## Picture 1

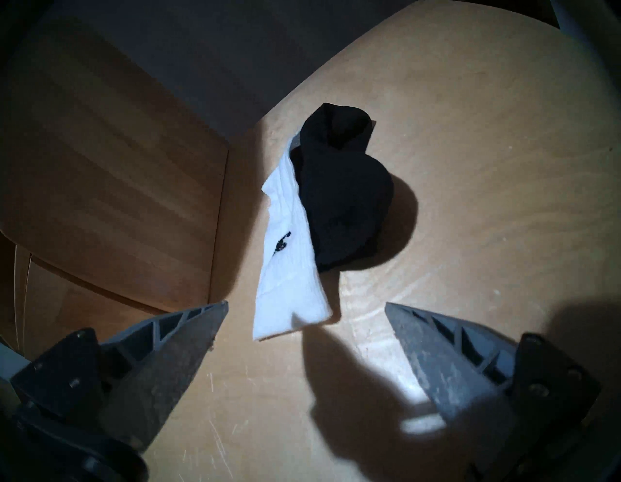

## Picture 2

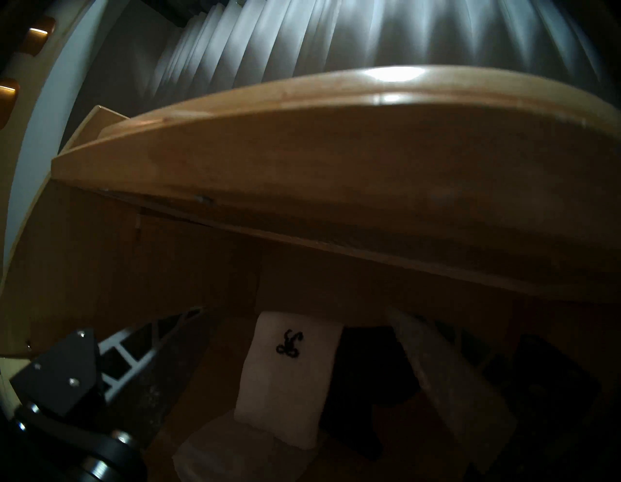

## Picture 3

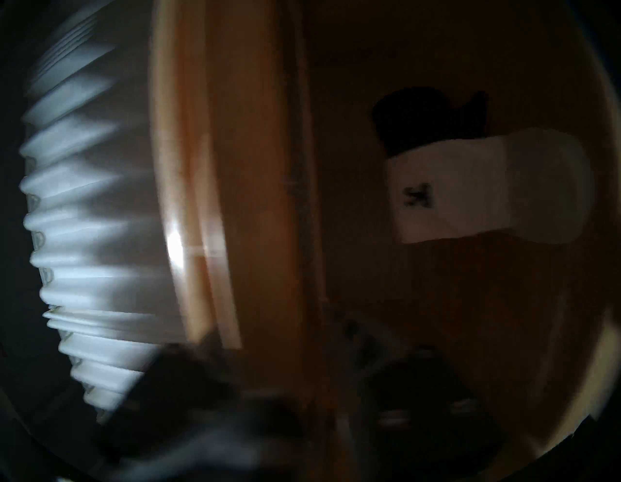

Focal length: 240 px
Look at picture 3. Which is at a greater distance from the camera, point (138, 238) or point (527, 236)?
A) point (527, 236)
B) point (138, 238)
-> B)
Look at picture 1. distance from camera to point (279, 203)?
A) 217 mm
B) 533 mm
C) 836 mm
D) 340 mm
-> A)
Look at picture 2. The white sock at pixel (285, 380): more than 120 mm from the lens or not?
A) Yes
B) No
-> A)
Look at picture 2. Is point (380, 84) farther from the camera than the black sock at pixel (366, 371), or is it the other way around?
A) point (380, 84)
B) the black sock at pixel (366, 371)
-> B)
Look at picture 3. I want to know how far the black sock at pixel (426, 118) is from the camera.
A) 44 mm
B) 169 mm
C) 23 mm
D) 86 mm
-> B)
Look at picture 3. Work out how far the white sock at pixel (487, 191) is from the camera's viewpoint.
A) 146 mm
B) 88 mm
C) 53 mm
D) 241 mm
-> A)
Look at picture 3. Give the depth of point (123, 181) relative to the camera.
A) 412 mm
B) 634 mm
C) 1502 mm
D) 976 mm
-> D)
